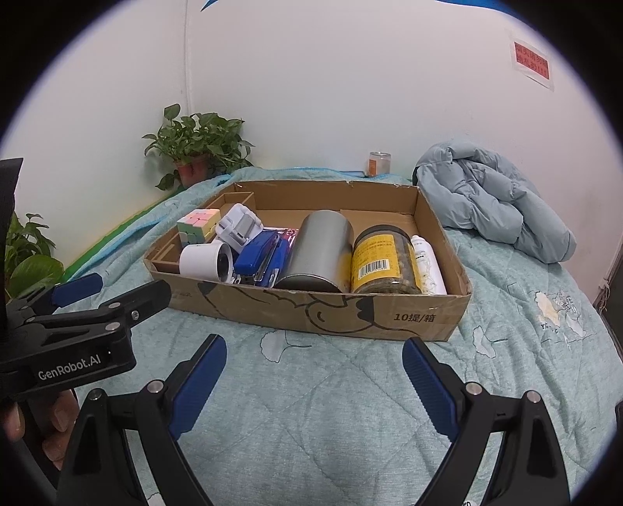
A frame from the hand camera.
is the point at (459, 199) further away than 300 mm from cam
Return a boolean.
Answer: True
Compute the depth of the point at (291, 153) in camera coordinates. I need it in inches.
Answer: 37.3 in from the camera.
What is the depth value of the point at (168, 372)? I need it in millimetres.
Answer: About 230 mm from the camera.
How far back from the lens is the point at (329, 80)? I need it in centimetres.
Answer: It's 73.5 cm away.
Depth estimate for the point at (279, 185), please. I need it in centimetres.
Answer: Around 54.2 cm.
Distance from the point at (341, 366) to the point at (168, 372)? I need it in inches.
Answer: Estimated: 8.2 in.
